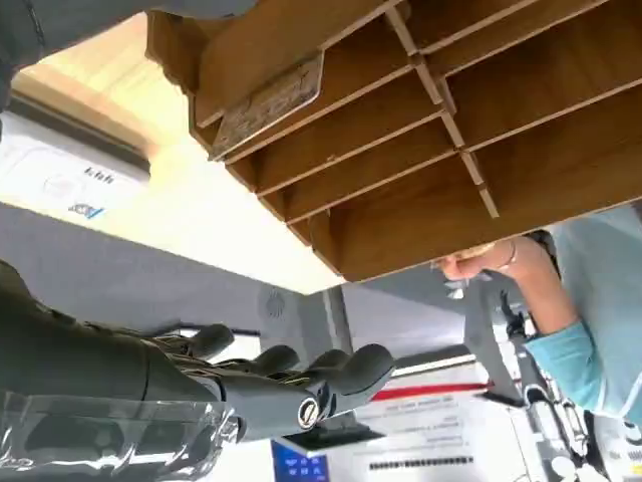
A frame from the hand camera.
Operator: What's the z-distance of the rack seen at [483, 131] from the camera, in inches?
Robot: 8.0
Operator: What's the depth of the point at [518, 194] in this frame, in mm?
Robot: 235
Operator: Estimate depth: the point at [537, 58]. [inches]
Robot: 7.9
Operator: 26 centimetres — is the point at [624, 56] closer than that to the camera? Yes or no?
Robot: yes
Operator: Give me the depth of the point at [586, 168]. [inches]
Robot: 8.8
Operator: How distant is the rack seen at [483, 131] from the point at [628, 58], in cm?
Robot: 5.7
